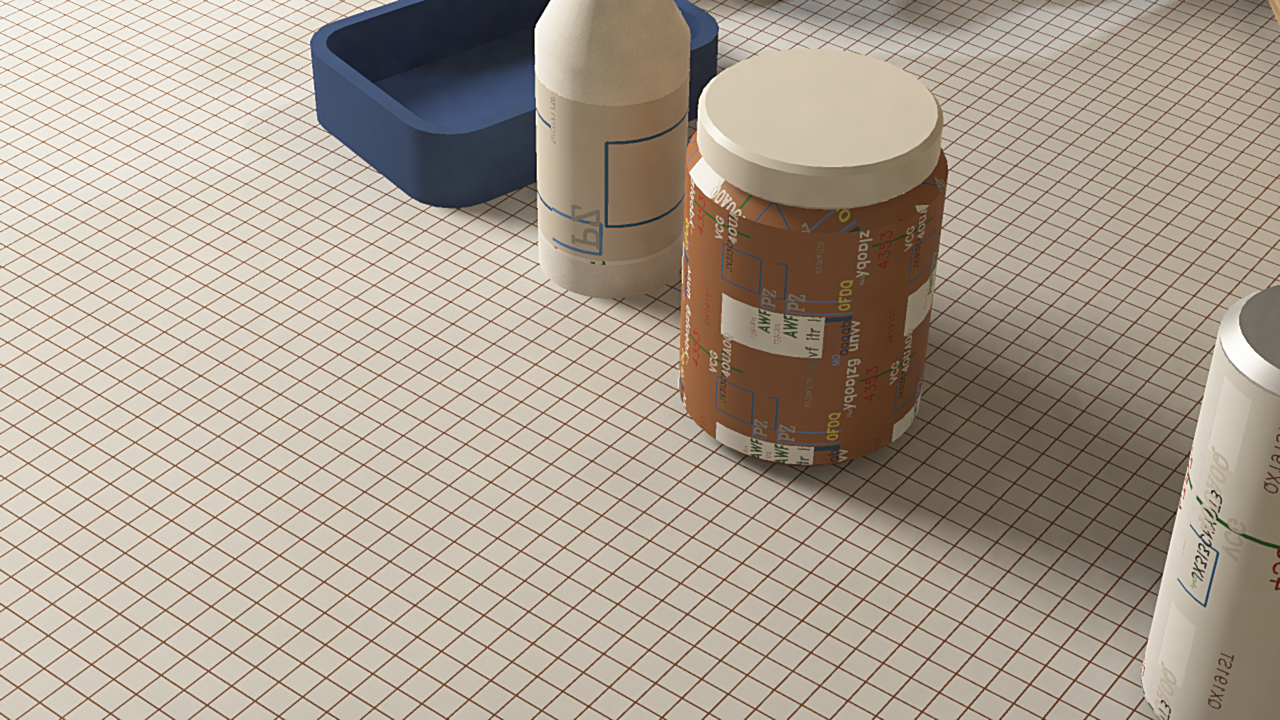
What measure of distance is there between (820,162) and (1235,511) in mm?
162

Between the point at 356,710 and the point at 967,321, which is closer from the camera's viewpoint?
the point at 356,710

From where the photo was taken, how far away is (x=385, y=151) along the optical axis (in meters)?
0.82

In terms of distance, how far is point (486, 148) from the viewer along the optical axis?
31.47 inches

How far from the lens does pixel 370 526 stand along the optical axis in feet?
2.17

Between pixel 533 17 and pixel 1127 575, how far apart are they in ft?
1.31

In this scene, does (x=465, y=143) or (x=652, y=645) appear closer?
(x=652, y=645)

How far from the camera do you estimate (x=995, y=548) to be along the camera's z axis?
0.66 metres

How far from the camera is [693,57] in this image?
33.34 inches

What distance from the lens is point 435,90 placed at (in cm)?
87.6

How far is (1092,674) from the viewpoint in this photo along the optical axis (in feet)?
2.02

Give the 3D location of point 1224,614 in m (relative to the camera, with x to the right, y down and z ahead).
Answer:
(0.156, 0.068, 0.557)

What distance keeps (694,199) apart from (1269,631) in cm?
21.7

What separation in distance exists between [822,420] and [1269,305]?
0.567ft

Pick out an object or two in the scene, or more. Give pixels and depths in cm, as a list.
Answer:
- jar (810, 255): 63.1 cm

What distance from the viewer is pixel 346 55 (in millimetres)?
864

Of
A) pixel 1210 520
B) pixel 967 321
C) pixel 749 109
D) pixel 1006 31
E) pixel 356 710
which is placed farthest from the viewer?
pixel 1006 31

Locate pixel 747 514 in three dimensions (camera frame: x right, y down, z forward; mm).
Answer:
(35, 50, 670)
